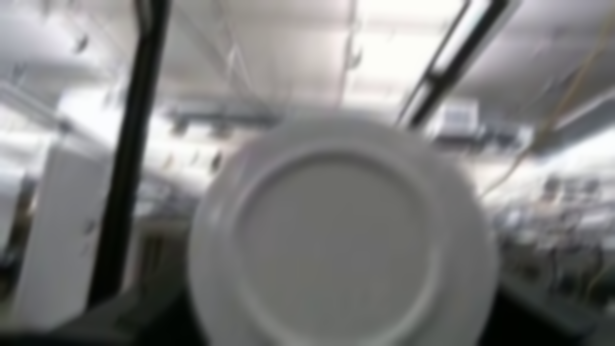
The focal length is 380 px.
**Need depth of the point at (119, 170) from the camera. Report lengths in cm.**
Roughly 63 cm.

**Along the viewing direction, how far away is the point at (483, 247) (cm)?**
Roughly 6 cm.

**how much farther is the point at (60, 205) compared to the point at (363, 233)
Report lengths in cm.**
Roughly 342 cm.

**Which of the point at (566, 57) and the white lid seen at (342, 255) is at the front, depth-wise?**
The white lid seen at (342, 255).

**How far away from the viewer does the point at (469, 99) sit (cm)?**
Roughly 395 cm.

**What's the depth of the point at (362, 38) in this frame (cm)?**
Roughly 325 cm.

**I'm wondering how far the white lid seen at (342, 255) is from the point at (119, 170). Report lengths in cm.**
Roughly 65 cm.

